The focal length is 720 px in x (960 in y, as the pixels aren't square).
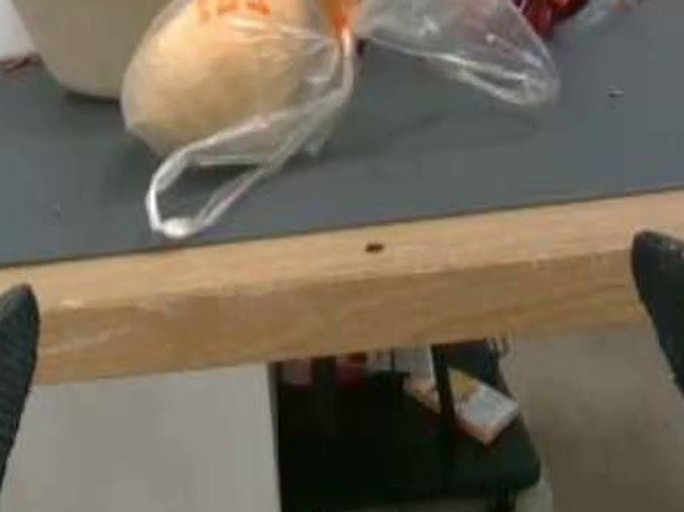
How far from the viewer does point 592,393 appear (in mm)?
1505

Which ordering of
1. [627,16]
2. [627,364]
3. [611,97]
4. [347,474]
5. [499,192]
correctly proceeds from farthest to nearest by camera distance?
[627,364]
[347,474]
[627,16]
[611,97]
[499,192]

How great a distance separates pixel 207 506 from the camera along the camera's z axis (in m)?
1.115

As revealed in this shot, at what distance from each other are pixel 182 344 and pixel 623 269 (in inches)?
5.55

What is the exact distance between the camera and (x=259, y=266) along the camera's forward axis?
0.777 feet

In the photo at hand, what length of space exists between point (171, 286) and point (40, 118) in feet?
0.617

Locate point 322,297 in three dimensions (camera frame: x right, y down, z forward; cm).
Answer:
(-0.7, 1.0, 23.0)

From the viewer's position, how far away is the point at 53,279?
0.237m

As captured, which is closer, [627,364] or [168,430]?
[168,430]

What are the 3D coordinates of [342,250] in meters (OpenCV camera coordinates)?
(-0.001, -0.001, 0.241)

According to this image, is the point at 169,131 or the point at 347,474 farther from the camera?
the point at 347,474

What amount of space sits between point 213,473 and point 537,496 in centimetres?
53.3

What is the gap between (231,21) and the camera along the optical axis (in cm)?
26.2

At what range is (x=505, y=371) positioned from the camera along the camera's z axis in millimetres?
1570

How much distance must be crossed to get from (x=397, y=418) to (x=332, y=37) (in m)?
1.113

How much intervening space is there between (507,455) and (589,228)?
1.073 m

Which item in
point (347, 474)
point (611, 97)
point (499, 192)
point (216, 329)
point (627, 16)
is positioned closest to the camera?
point (216, 329)

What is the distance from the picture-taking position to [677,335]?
11.4cm

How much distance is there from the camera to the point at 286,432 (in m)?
1.322

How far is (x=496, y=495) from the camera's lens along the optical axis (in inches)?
48.98

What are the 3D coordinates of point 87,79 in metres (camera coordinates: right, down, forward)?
(-0.137, -0.071, 0.370)

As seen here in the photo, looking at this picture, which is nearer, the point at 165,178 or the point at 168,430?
the point at 165,178

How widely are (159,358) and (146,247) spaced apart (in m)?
0.034
